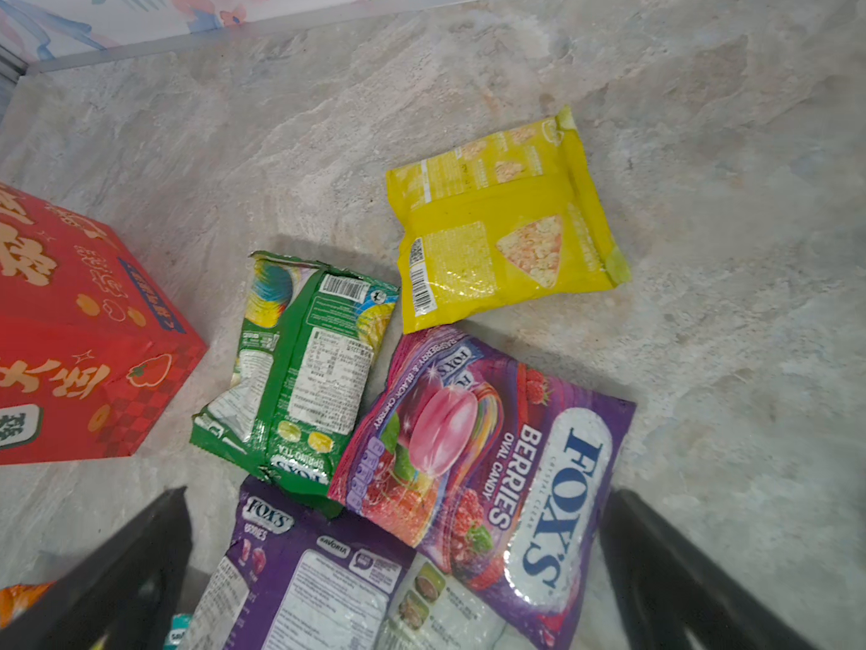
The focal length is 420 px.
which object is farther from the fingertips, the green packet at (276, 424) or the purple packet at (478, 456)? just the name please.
The green packet.
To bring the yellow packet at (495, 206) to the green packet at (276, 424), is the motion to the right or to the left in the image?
Left.
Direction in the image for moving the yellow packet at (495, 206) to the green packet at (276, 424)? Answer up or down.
Down.
